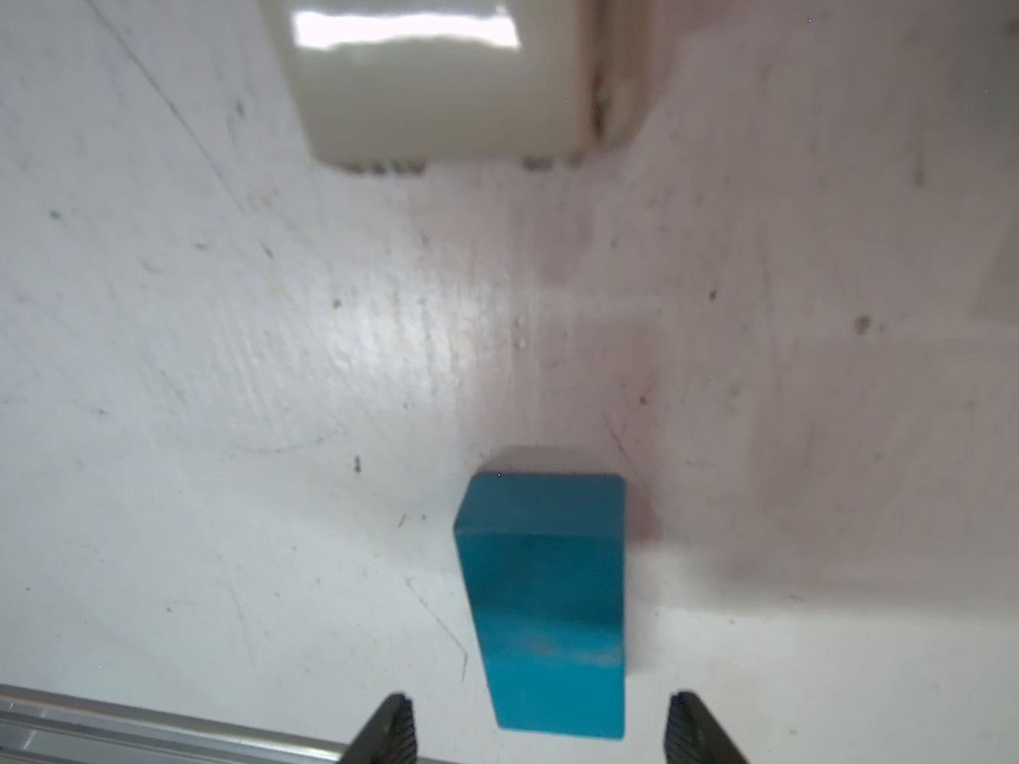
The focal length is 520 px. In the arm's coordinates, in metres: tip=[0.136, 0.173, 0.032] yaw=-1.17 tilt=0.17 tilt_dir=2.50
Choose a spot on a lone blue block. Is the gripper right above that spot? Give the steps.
Lone blue block: at (543, 598)
Where the gripper would land: (559, 671)
Gap right in the image ~ -0.003 m
Gap up in the image ~ 0.020 m
Image right, in the arm's axes = (cos(yaw), sin(yaw)) = (cos(-1.17), sin(-1.17)) = (0.390, -0.921)
Image up, in the arm's axes = (-sin(yaw), cos(yaw)) = (0.921, 0.390)
Move = gap right * image right + gap up * image up = -0.003 * (0.390, -0.921) + 0.020 * (0.921, 0.390) = (0.017, 0.011) m
Target = tip + move = (0.136, 0.173) + (0.017, 0.011) = (0.153, 0.184) m
Length of the move = sqrt(0.017**2 + 0.011**2) = 0.02025 m
Lined up (within 0.02 m)? 0.02025 >= 0.02, so no
